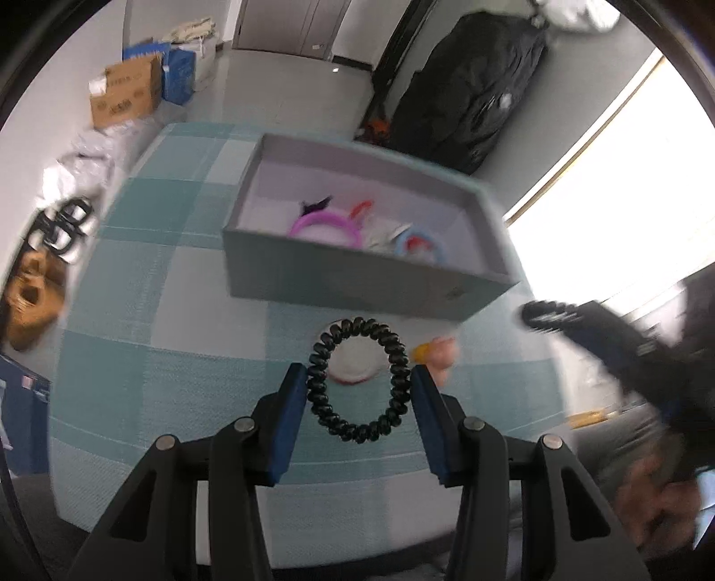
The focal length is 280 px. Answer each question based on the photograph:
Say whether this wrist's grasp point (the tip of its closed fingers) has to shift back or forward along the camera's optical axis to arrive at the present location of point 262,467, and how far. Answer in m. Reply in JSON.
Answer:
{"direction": "back", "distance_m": 0.070}

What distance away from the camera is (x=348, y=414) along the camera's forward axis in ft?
0.503

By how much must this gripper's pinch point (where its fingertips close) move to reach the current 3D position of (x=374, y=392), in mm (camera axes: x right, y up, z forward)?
(11, -19, 35)

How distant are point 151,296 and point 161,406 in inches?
2.76

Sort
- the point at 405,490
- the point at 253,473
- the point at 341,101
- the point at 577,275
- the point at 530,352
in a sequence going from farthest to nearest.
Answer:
the point at 341,101 → the point at 577,275 → the point at 530,352 → the point at 405,490 → the point at 253,473

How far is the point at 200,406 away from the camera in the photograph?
4.95 inches

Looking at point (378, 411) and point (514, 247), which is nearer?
point (378, 411)

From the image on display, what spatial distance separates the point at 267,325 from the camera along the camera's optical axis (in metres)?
0.162

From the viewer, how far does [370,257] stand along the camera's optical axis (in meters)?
0.135

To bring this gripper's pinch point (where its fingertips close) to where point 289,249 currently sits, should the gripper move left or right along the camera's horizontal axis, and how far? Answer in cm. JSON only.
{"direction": "left", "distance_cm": 3.2}

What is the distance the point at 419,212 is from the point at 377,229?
4.2cm

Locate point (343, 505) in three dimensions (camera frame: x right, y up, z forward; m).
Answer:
(-0.008, -0.114, 0.126)

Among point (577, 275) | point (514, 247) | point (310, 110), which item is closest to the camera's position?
point (514, 247)

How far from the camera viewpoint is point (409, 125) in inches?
18.93

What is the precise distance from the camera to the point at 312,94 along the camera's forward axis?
1201 mm

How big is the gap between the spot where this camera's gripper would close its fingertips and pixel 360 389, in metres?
0.036

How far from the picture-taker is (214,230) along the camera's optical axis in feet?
0.581

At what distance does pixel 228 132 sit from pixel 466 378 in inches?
13.09

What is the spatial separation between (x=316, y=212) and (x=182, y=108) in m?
1.140

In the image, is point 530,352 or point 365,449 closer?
point 365,449

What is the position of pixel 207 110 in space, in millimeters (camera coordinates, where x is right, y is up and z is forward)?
(-680, 884, 876)

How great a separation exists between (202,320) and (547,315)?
0.616 feet

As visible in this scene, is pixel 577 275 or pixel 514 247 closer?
pixel 514 247

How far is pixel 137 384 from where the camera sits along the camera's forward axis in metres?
0.115

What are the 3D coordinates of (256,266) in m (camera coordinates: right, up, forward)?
(-0.052, 0.020, 0.135)

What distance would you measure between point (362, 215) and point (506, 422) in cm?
20.7

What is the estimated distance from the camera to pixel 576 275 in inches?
22.94
